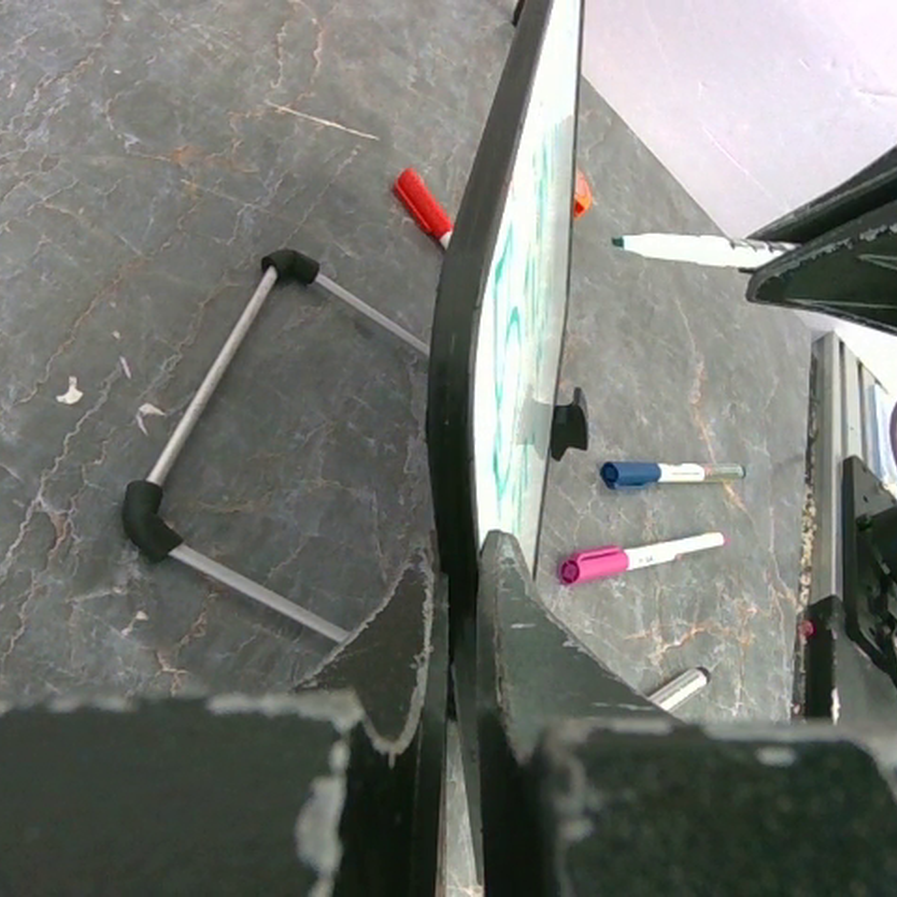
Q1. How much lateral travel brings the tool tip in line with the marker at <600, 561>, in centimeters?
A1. 6 right

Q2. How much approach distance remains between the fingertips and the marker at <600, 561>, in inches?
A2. 5

